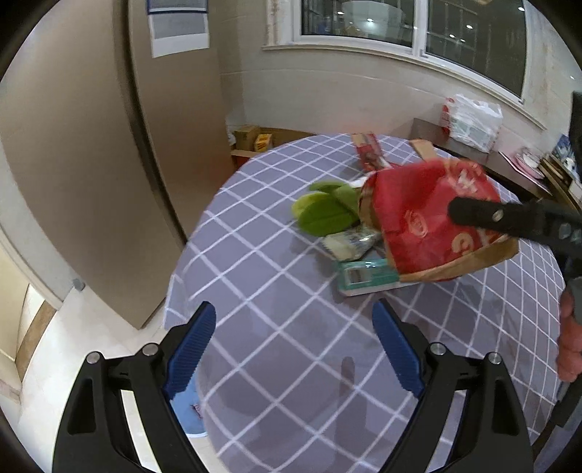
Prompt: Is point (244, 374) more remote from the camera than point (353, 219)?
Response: no

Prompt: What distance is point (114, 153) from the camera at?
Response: Looks like 47.7 centimeters.

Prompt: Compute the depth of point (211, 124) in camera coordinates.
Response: It's 84.0 centimeters away.

